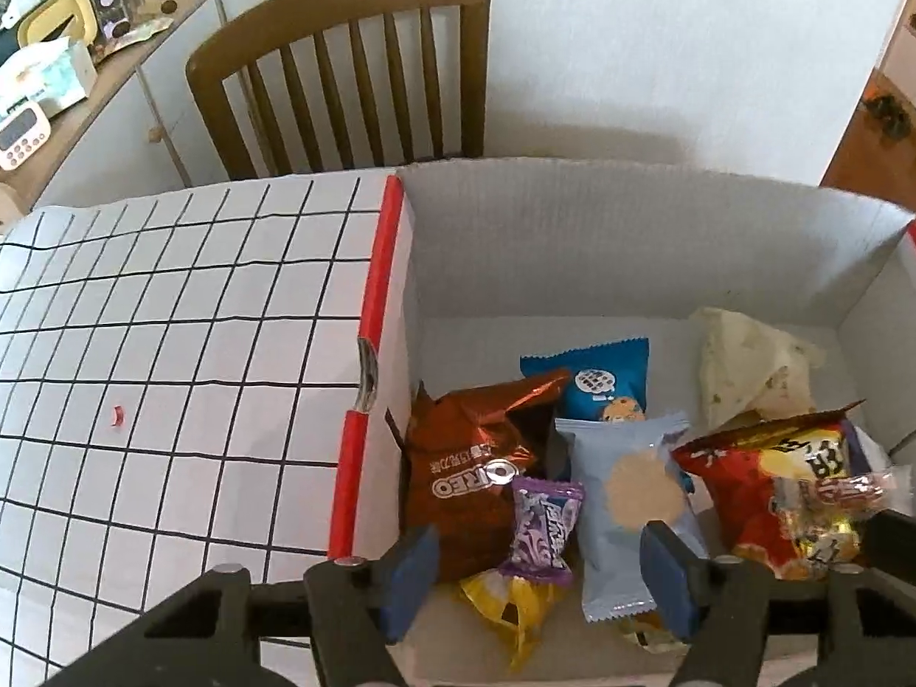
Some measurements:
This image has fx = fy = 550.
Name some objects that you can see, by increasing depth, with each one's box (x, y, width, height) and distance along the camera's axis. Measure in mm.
- yellow snack wrapper: [459, 569, 106, 102]; 203 mm
- clear plastic candy wrapper: [772, 466, 138, 111]; 209 mm
- purple candy wrapper: [499, 477, 86, 107]; 213 mm
- red snack bag: [673, 410, 176, 169]; 221 mm
- light blue snack packet: [555, 413, 152, 209]; 222 mm
- red snack bag: [405, 369, 165, 212]; 225 mm
- yellow snack wrapper: [614, 611, 75, 44]; 225 mm
- blue cookie packet: [520, 337, 129, 84]; 261 mm
- beige snack packet: [694, 308, 131, 120]; 276 mm

